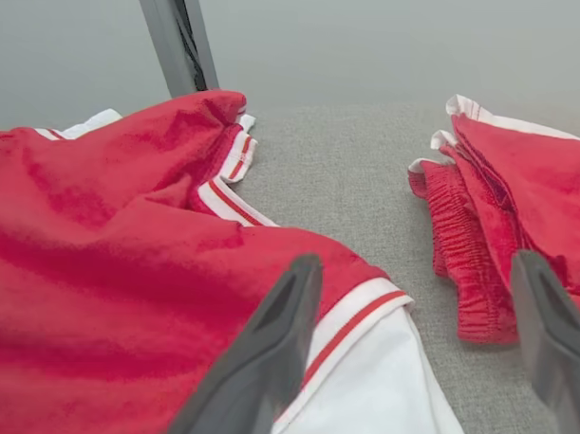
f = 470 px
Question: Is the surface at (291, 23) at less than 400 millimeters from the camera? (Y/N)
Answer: N

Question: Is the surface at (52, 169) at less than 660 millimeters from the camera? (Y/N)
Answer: Y

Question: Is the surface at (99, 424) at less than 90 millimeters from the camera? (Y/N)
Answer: N

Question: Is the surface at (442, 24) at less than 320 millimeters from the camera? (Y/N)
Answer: N

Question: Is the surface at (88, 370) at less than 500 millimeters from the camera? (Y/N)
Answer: Y

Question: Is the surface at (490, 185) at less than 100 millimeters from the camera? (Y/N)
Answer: N

